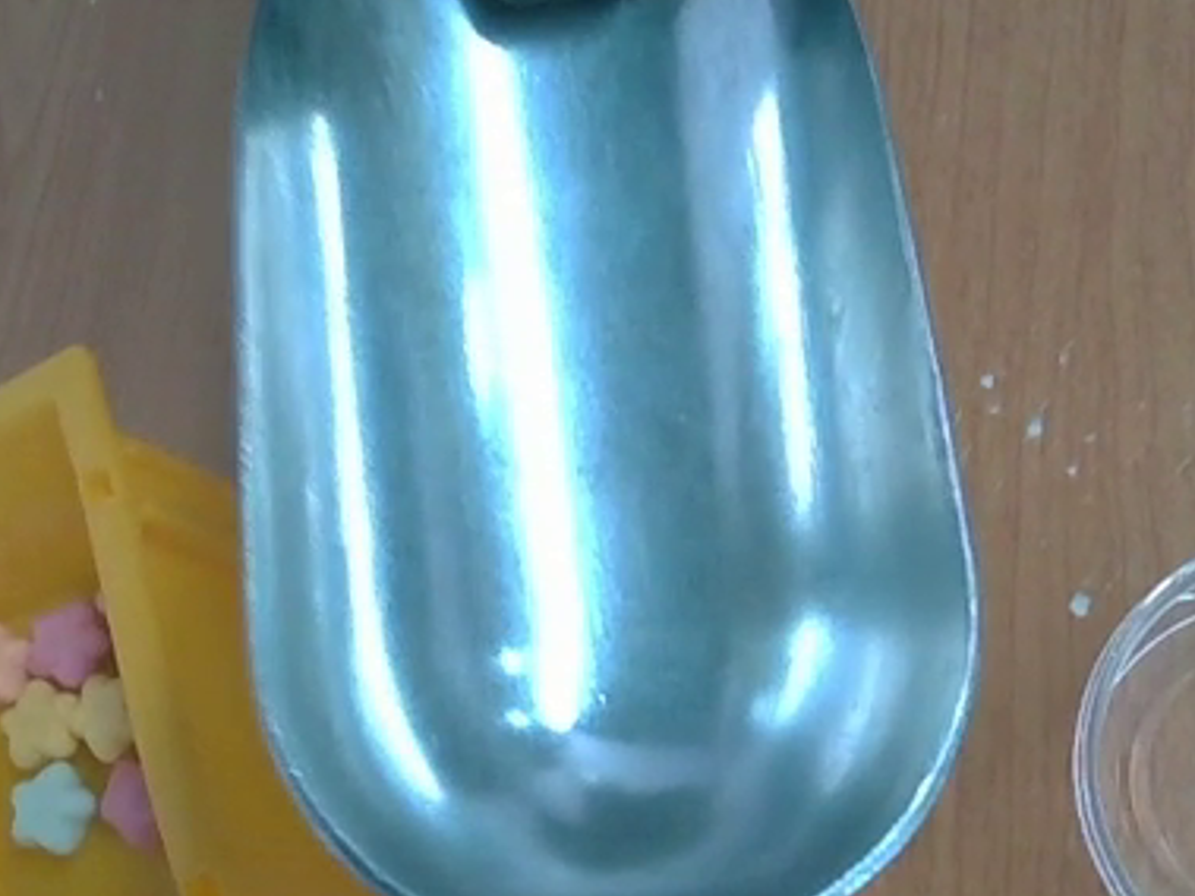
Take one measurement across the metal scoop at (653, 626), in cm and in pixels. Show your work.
Actual size ≈ 6.2 cm
Edges: (253, 646), (974, 611)
Size in pixels = √((974 - 253)² + (646 - 611)²) = 722 px
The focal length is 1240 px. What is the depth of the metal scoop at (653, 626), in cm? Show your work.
Distance from the camera = focal length · actual size / size in pixels = 1240 · 6.2 / 722 = 10.6 cm
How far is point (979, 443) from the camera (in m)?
0.277
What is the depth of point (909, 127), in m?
0.297
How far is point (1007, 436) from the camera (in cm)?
27.6
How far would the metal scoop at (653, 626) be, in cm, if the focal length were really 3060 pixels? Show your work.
Distance from the camera = focal length · actual size / size in pixels = 3060 · 6.2 / 722 = 26.3 cm
